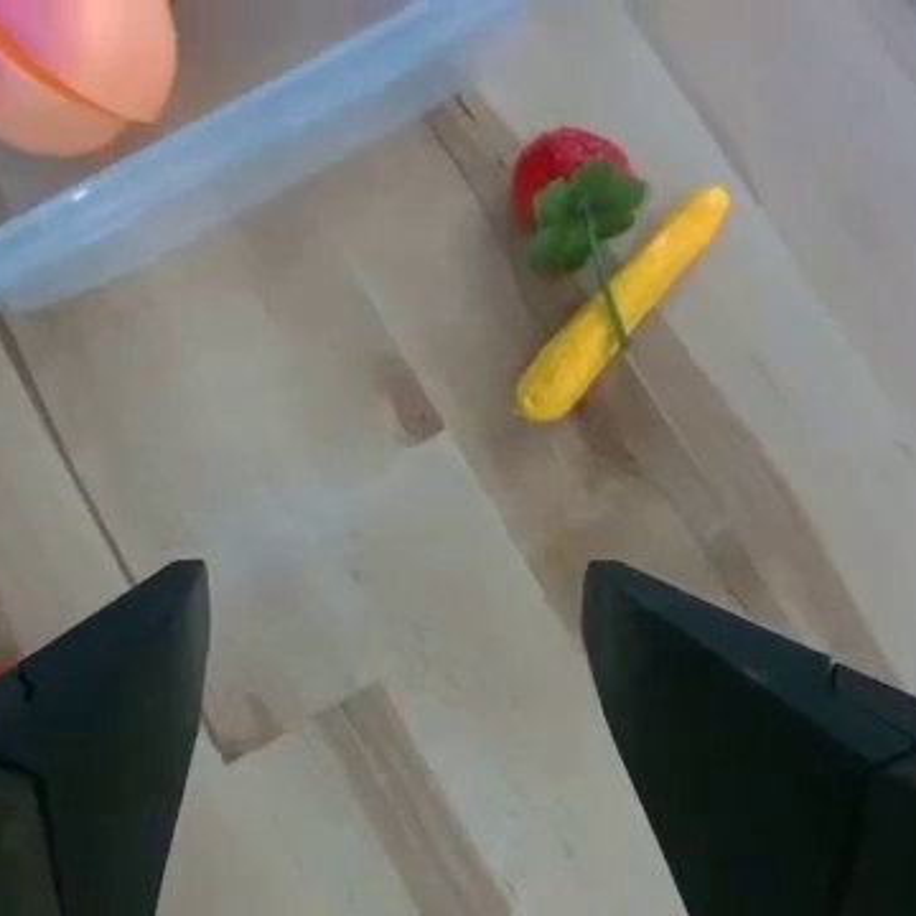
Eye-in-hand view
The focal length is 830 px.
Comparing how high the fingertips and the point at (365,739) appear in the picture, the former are higher.
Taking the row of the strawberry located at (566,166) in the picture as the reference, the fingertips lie below it.
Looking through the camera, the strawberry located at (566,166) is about 181 mm away.
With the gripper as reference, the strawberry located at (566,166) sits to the right.
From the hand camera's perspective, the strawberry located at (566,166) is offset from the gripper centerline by 51 mm up.
